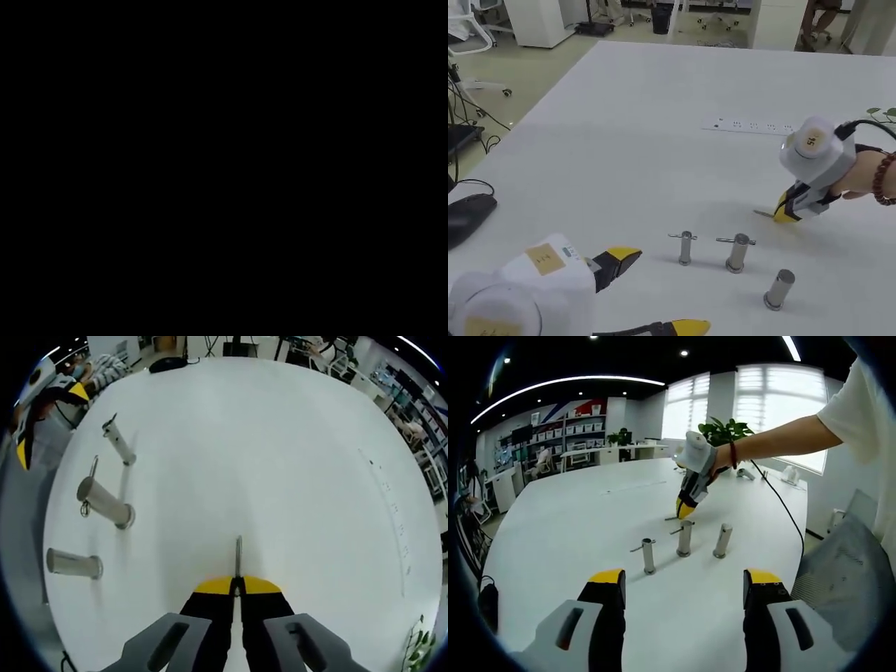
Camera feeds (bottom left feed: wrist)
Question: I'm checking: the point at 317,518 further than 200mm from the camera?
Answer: no

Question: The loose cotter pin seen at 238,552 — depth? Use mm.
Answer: 128mm

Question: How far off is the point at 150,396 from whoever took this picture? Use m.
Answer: 0.225m

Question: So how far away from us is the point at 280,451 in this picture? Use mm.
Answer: 173mm

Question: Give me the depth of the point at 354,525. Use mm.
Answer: 139mm

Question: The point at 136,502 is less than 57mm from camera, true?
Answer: no

